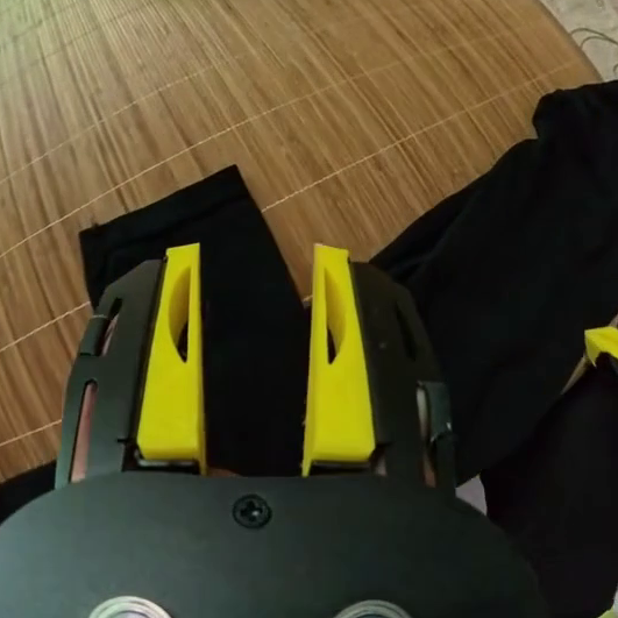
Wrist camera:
1. Where along the depth axis is the spot at pixel (423, 213), counting from the camera? (Unit: millimeters) Digits only.
254
2. Give me the direct distance from the spot at pixel (376, 83) to the spot at pixel (417, 153). (Unit: millimeters) Digits only.
75
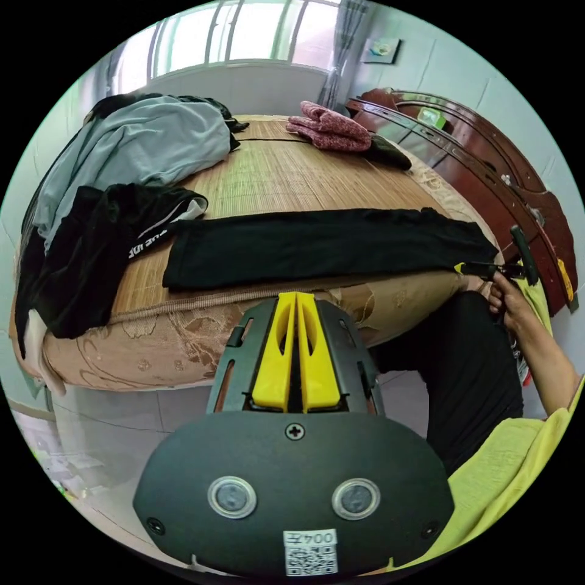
3. Where along the depth axis is the spot at pixel (207, 254), counting from the camera? (Unit: millimeters) Digits only.
234
4. Give me the direct distance from the spot at pixel (207, 254) to the spot at pixel (242, 387). (Unit: millimeters) Digits only.
226
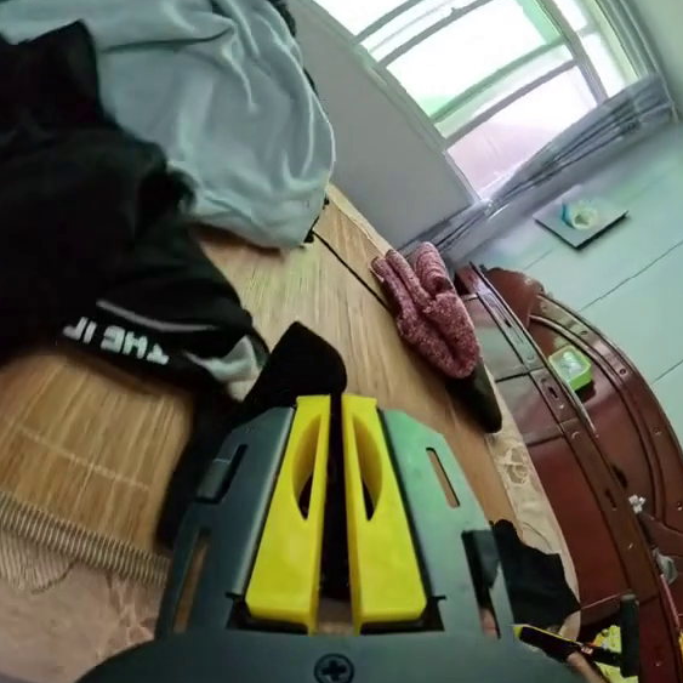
5. Where along the depth axis is the spot at pixel (439, 208), counting from the camera? (Unit: millimeters) Digits only.
2444
6. Give me the direct distance from the spot at pixel (364, 314) to the spot at pixel (439, 208). (Unit: millimeters) Digits only.
2051
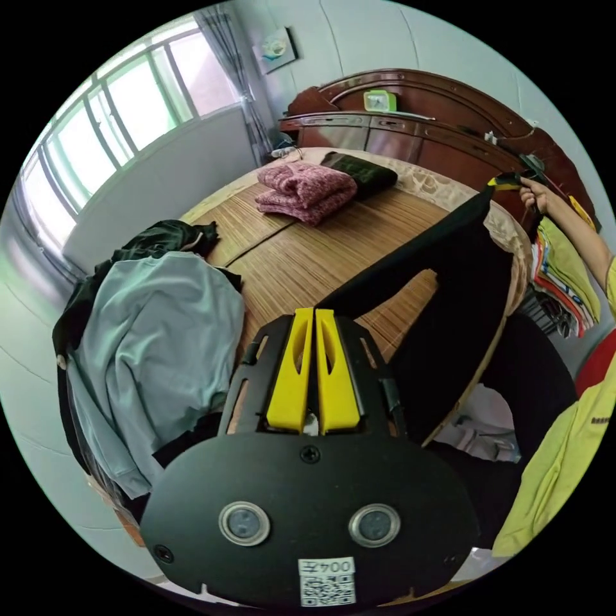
7. Where along the depth axis is the spot at pixel (428, 219), counting from the camera? (Unit: millimeters) Digits only.
585
8. Give me the direct distance from the spot at pixel (199, 168) to the spot at pixel (446, 371). (Unit: millimeters) Digits only.
2416
